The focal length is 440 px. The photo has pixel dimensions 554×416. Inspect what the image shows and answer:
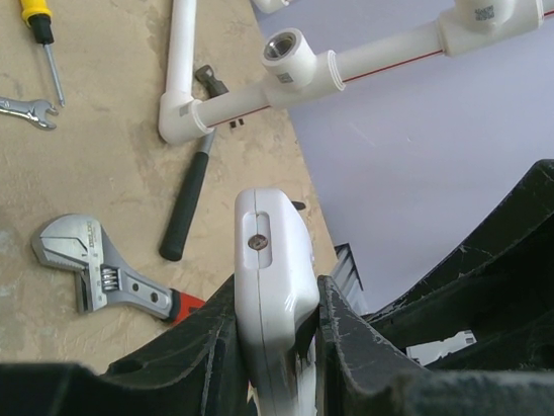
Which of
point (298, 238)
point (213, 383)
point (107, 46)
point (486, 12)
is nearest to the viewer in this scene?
point (213, 383)

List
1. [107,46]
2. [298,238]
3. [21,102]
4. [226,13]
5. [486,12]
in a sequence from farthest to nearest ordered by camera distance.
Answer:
[226,13] → [107,46] → [21,102] → [486,12] → [298,238]

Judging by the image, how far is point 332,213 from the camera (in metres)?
0.821

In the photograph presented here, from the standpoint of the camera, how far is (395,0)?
67.0 cm

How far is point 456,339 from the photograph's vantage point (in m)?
0.208

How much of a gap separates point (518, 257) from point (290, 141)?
0.570 meters

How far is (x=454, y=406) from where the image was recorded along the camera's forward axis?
1.37 inches

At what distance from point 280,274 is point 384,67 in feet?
0.885

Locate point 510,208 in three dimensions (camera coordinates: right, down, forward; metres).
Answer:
(0.093, 0.000, 0.167)

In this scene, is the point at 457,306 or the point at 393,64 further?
the point at 393,64

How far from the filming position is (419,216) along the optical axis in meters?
0.758

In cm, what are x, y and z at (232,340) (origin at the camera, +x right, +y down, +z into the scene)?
(-1.0, 3.0, 10.1)

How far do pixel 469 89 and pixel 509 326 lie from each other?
571mm

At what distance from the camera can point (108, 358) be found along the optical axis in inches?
12.55

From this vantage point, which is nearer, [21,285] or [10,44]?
[21,285]

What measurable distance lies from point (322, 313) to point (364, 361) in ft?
0.102

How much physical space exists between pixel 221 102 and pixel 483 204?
51.7 centimetres

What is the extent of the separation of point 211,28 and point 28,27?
0.928 ft

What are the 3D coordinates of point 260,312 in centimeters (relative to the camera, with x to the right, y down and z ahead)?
(-0.4, 2.4, 10.2)

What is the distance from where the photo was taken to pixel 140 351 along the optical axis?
0.086m

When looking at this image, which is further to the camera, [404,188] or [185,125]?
[404,188]

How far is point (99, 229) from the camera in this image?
0.319m

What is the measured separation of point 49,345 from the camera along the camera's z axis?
0.930 ft
